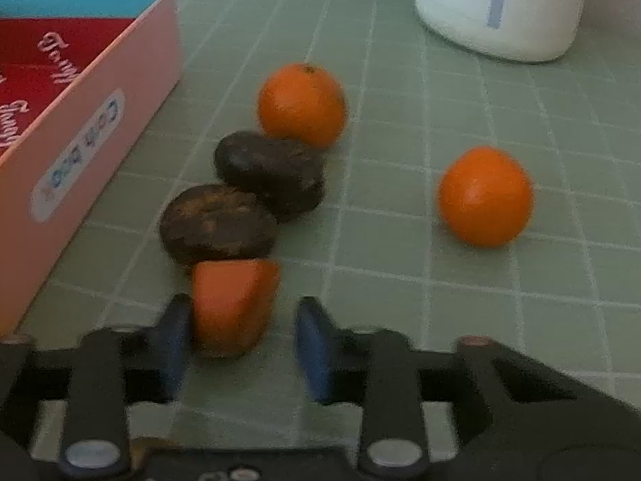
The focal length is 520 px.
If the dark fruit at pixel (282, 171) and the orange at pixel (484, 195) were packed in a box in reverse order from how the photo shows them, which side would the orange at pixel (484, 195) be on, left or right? left
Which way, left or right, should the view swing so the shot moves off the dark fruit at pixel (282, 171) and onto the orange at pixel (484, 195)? right
